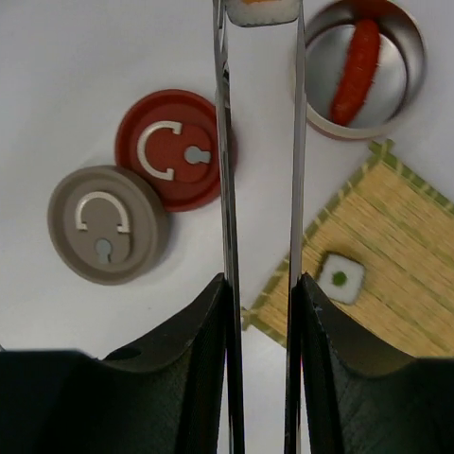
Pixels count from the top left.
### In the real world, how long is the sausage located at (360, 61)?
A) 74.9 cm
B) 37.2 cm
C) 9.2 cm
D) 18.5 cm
C

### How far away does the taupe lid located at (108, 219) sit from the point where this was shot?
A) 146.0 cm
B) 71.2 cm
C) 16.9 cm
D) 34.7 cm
D

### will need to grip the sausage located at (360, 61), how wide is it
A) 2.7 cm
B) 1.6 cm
A

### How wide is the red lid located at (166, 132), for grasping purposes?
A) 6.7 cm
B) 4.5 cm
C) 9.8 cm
C

